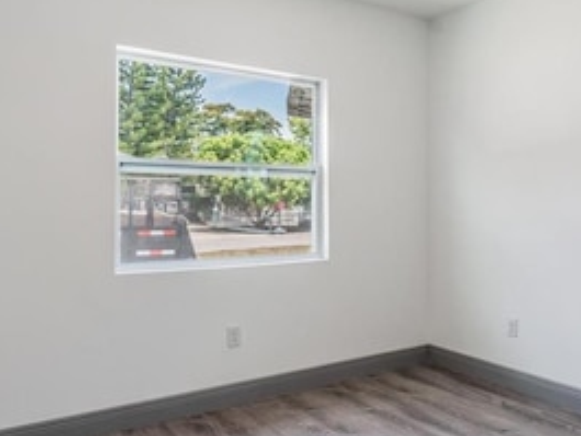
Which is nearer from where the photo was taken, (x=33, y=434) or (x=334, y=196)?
(x=33, y=434)

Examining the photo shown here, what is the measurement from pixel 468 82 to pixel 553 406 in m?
2.30

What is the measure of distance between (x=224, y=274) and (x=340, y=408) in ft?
3.56

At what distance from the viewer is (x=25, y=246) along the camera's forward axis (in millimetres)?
3241

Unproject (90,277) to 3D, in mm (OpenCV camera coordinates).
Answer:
(-1010, 311, 3390)

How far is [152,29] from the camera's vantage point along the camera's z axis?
3.51 metres

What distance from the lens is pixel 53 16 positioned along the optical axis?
329cm

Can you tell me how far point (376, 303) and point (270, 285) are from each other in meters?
0.87

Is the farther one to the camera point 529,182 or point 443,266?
point 443,266

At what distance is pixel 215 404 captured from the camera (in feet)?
12.2

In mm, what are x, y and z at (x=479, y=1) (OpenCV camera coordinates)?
(1360, -1548, 3993)

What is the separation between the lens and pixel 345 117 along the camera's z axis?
4159 millimetres

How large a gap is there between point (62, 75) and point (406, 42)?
240 cm

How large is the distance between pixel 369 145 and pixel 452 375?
70.4 inches

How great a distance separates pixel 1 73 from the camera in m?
3.18

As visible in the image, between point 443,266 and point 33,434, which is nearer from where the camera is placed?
point 33,434

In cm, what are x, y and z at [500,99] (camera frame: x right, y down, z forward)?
(147, -82, 385)

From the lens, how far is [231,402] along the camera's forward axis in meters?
3.76

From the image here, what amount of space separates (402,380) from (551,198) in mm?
1652

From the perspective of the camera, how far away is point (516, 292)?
148 inches

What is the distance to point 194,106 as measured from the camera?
12.3 ft
